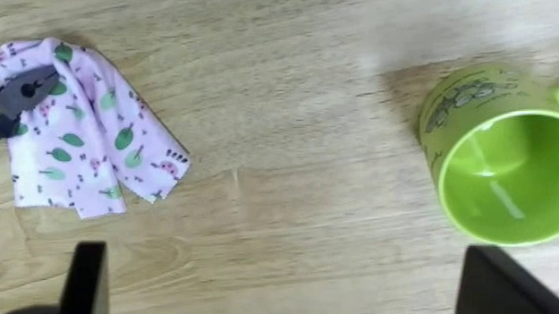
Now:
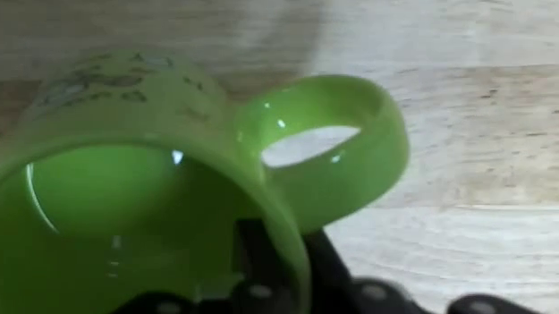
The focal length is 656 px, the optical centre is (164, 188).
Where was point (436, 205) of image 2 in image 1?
out of view
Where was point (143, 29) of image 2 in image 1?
[481, 28]
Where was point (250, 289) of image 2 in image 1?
on the gripper
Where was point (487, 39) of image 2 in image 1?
out of view
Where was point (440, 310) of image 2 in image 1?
out of view
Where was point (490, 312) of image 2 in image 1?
on the gripper
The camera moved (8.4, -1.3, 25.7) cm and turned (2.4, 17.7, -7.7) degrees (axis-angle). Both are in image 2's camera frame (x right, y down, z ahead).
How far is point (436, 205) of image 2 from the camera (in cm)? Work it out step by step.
In image 1: out of view, so can't triangulate
Depth by eye ≈ 24.2 cm
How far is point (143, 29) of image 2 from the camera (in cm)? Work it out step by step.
In image 1: (481, 28)
Lens distortion: small
Without the rotation = (481, 28) rotated by (-2.4, -17.7, 7.7) degrees = (271, 97)
Disparity in x = 271 - 143 = 128 px
Pixels from centre = 271 - 164 = 107 px
Depth = (focal length · move right - pixels from centre · move ahead) / disparity = (656 · 8.4 - 107 · 25.7) / 128 = (5510.4 - 2749.9) / 128 = 2760.5 / 128 = 21.6 cm
